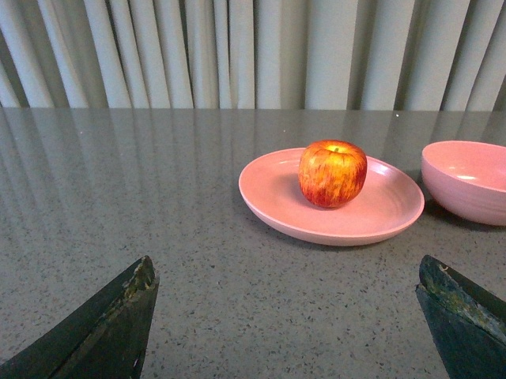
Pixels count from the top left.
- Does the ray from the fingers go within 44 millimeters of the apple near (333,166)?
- no
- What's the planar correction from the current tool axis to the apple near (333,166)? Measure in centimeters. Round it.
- right by 7 centimeters, down by 6 centimeters
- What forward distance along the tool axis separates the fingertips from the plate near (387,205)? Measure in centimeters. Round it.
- 21 centimeters
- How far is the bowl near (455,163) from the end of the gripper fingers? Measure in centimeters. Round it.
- 38 centimeters
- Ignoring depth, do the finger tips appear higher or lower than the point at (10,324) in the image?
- higher
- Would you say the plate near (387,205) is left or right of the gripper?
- right
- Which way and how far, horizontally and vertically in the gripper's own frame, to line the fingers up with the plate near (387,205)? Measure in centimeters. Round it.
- right by 14 centimeters, down by 11 centimeters
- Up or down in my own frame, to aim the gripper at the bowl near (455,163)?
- down
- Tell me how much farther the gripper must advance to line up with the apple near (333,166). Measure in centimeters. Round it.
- 20 centimeters
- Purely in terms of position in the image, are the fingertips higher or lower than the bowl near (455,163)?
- lower
